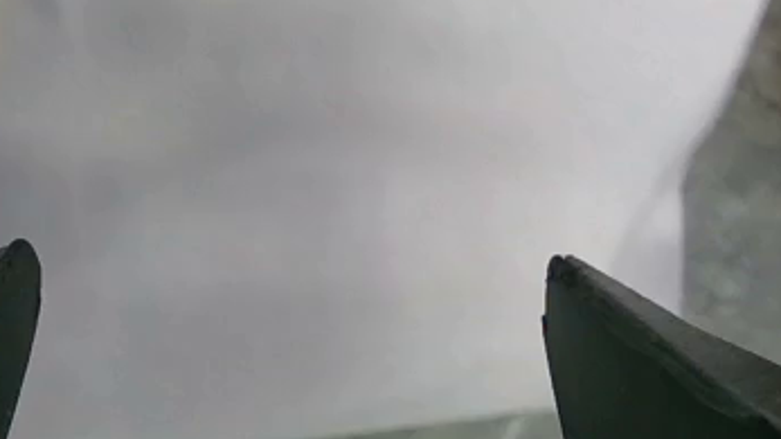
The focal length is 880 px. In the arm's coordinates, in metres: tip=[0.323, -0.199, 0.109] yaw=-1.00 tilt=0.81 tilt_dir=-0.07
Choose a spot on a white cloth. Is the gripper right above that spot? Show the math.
White cloth: at (374, 25)
Spot straight below the gripper: (108, 154)
Error right in the image ~ 0.072 m
Error up in the image ~ 0.031 m
Image right, in the arm's axes = (cos(yaw), sin(yaw)) = (cos(-1.00), sin(-1.00)) = (0.540, -0.841)
Image up, in the arm's axes = (-sin(yaw), cos(yaw)) = (0.841, 0.540)
Move = error right * image right + error up * image up = 0.072 * (0.540, -0.841) + 0.031 * (0.841, 0.540) = (0.065, -0.044) m
Goal = tip + move = (0.323, -0.199) + (0.065, -0.044) = (0.388, -0.243) m
Length of the move = sqrt(0.065**2 + (-0.044)**2) = 0.078 m
Lined up (within 0.02 m)? 0.078 >= 0.02, so no
